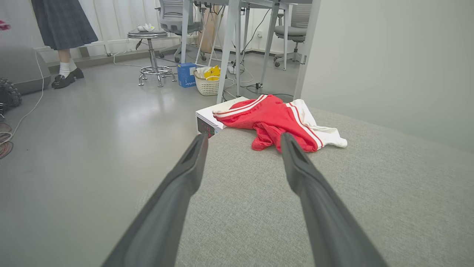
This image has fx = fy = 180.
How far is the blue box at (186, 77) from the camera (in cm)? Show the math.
True span ≈ 21.6 cm
Edges: (186, 62), (186, 87)
Span in pixels = 87 - 62 = 25 px
Depth = focal length * true span / span in pixels = 180 * 21.6 / 25 = 155.5 cm
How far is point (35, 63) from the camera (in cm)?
153.9
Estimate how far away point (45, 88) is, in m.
1.693
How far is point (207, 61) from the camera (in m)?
2.568
